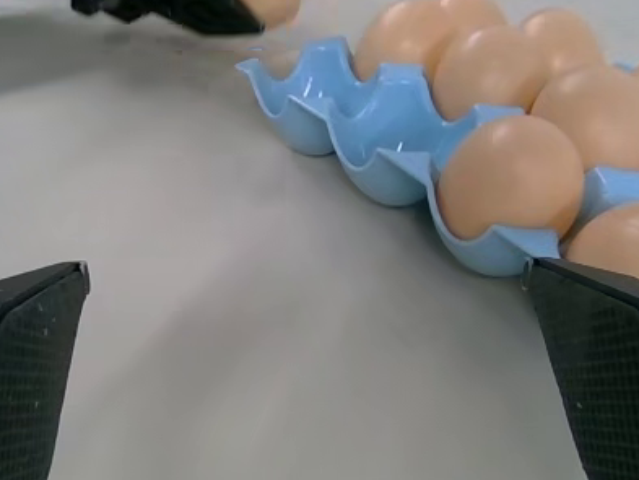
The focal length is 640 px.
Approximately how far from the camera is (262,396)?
17.2 cm

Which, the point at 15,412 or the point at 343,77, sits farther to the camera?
the point at 343,77

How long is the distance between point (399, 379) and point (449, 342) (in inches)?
0.91

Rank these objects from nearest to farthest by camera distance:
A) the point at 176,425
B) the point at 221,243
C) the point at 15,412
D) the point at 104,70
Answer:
the point at 15,412
the point at 176,425
the point at 221,243
the point at 104,70

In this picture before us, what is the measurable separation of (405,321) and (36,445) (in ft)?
0.45

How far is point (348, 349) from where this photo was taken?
0.618ft

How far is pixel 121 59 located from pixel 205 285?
17.5 centimetres

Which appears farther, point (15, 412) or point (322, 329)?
point (322, 329)

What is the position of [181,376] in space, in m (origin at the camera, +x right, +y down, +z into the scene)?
(-0.038, 0.037, 0.175)

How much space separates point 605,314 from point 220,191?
17.9cm

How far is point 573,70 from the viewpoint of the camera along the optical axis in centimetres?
22.9

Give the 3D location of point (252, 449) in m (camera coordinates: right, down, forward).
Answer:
(-0.017, 0.052, 0.159)

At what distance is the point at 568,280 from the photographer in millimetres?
94

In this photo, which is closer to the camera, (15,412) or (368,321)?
(15,412)

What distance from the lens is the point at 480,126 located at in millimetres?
205

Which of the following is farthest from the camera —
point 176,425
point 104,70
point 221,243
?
point 104,70

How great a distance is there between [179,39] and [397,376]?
0.25 meters

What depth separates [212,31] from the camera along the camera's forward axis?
1.045 feet

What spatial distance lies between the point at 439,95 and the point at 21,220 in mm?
162

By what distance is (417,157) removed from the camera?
206 millimetres

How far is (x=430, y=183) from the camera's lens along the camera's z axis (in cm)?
20.0

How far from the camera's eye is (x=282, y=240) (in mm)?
224

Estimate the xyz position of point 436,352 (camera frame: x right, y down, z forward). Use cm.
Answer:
(3.4, 3.3, 19.2)
